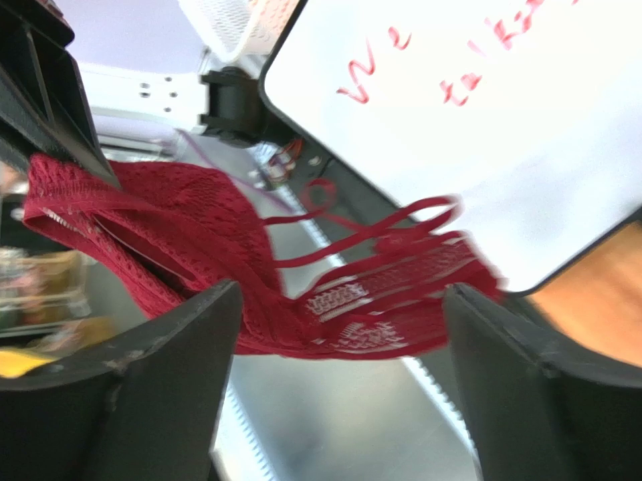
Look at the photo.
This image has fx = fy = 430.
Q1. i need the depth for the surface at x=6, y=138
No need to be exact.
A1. 6 in

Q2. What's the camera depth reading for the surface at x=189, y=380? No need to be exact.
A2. 4 in

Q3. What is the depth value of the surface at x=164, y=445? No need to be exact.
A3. 4 in

